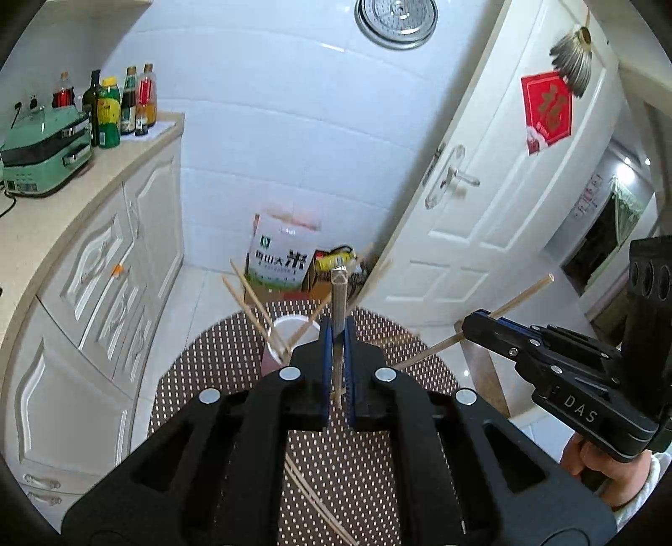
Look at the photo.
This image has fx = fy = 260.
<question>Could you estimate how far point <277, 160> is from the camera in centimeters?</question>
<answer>91.0 cm</answer>
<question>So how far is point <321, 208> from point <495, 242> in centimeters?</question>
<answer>81.5 cm</answer>
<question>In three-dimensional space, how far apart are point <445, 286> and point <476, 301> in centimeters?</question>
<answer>38.7 cm</answer>
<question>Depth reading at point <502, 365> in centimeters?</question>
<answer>135.2 cm</answer>
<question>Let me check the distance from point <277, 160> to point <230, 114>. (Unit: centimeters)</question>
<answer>26.0 cm</answer>
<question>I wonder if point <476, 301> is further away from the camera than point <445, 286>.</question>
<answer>yes</answer>
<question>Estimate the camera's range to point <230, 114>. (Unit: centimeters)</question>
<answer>76.0 cm</answer>
